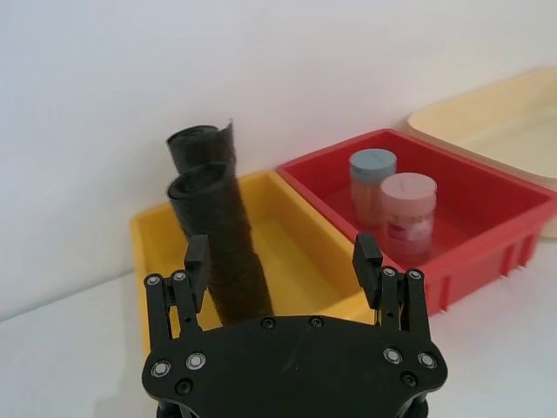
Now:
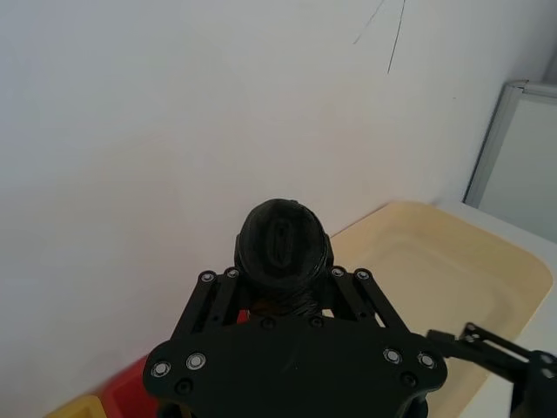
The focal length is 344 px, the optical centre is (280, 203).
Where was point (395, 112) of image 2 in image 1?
out of view
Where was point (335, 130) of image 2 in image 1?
out of view
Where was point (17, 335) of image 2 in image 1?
[229, 102]
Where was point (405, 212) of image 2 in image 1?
[530, 84]
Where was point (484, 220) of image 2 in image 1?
out of view
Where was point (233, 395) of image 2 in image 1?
on the gripper
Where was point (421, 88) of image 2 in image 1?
out of view
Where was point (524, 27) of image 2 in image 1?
out of view
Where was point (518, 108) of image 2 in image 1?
out of view
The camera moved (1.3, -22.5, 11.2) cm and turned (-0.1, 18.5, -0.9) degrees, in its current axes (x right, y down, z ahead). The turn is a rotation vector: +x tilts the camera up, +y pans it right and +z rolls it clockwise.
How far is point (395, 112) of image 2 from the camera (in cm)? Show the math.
Match in image 1: out of view, so can't triangulate
Depth ≈ 48.3 cm
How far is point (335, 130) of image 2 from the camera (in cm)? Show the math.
Match in image 1: out of view, so can't triangulate
Depth ≈ 41.1 cm
